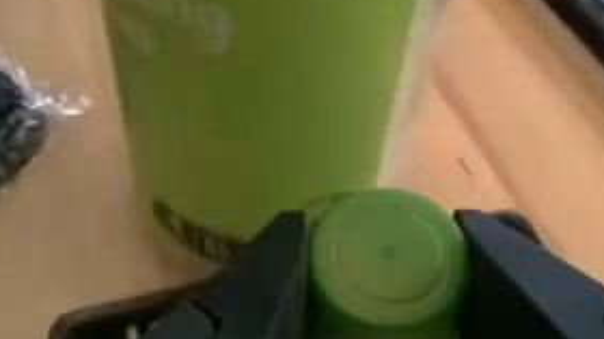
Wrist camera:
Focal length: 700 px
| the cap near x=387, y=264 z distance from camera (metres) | 0.092 |
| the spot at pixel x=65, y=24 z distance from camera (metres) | 0.363 |
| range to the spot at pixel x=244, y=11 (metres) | 0.164 |
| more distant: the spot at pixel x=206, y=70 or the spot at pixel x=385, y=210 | spot at pixel x=206, y=70 |
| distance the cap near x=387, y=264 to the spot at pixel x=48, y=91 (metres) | 0.276 |
